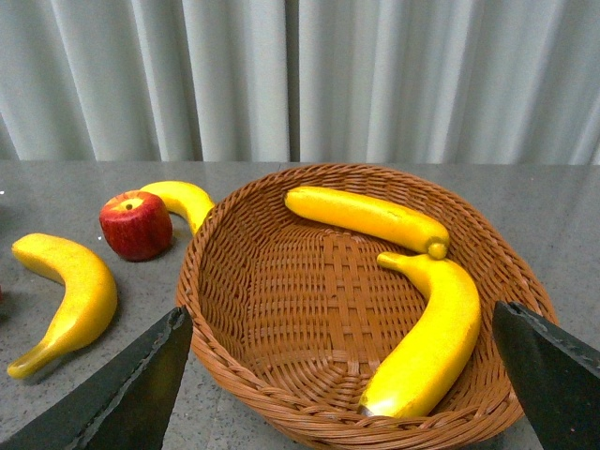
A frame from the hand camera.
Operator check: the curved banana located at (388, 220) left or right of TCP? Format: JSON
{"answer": "right"}
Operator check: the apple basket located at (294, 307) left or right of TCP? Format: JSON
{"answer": "left"}
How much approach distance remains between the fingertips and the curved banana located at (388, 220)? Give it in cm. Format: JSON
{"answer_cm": 25.1}
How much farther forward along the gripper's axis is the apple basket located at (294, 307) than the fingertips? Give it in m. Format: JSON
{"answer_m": 0.165}
